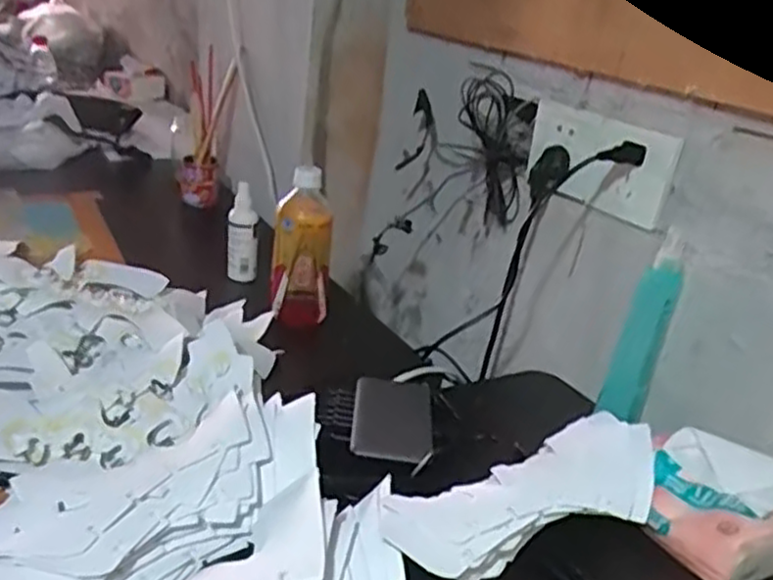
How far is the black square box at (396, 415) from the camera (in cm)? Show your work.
Endpoints: (391, 380), (391, 461)
Physical size: about 7.5 cm
Apparent size = 461 - 380 = 81 px
Focal length: about 740 px
Distance from the camera = focal length * physical size / apparent size = 740 * 7.5 / 81 = 68.5 cm
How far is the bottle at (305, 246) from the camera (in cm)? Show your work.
Endpoints: (307, 165), (296, 328)
Physical size: about 19.3 cm
Apparent size = sqrt((307 - 296)^2 + (328 - 165)^2) = 163 px
Distance from the camera = focal length * physical size / apparent size = 740 * 19.3 / 163 = 87.6 cm
